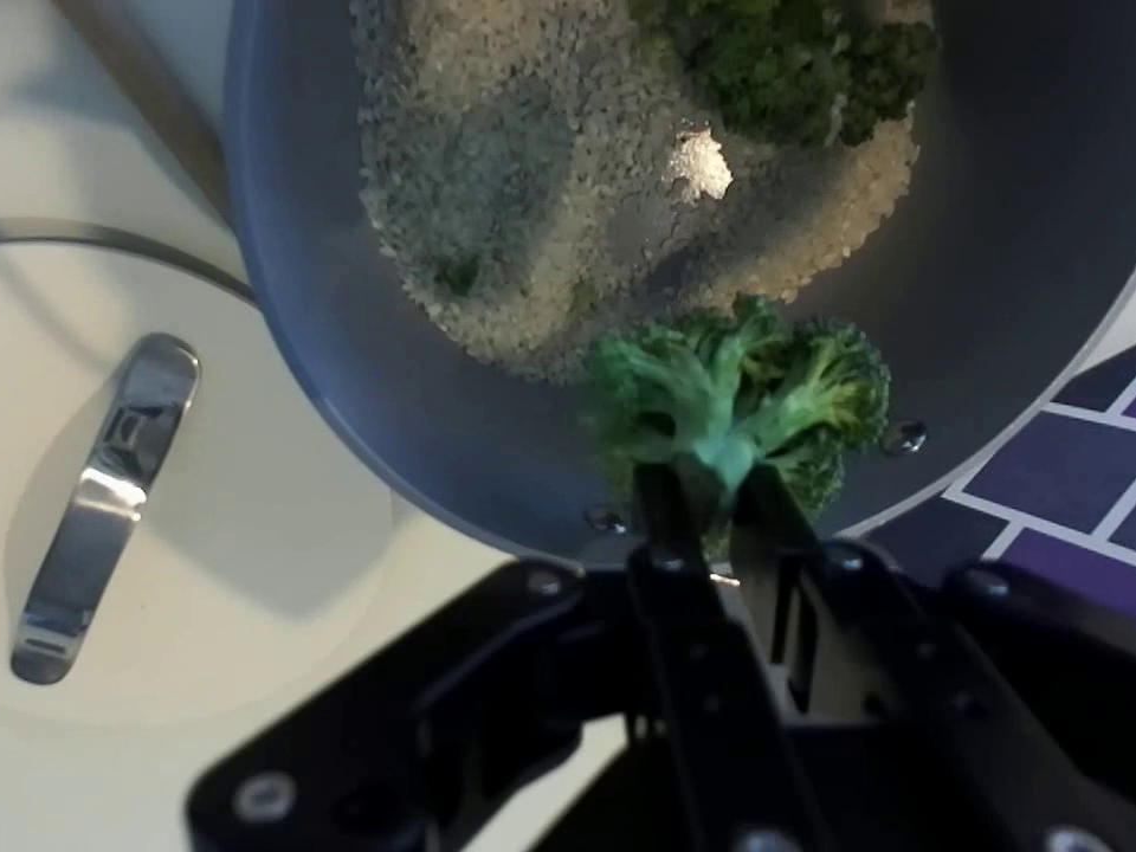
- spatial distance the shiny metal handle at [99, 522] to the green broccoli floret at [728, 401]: 8.9 in.
